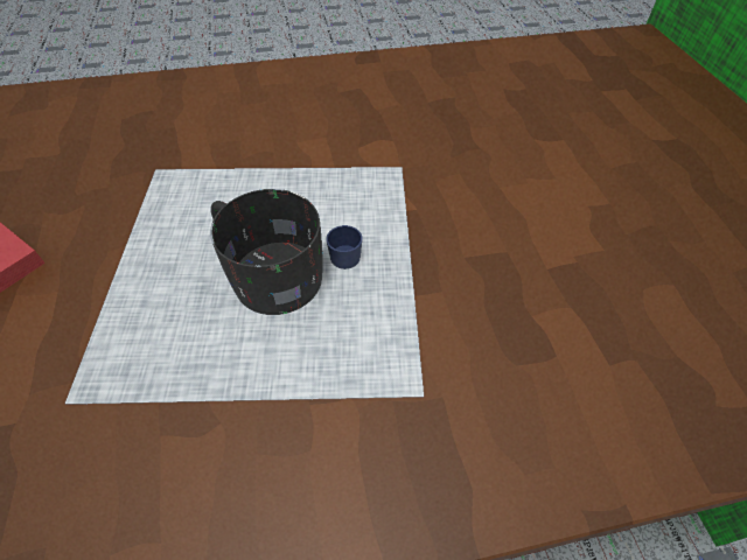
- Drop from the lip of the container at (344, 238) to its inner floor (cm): 2.7
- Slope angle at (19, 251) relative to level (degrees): 1
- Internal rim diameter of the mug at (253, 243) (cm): 9.6
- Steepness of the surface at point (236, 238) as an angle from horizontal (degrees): 87
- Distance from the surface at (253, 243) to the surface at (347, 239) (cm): 9.9
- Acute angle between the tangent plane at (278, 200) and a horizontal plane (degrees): 89
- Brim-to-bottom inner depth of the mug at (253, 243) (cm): 7.2
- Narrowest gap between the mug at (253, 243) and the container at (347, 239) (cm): 0.8
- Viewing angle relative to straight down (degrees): 38
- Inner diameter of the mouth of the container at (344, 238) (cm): 3.4
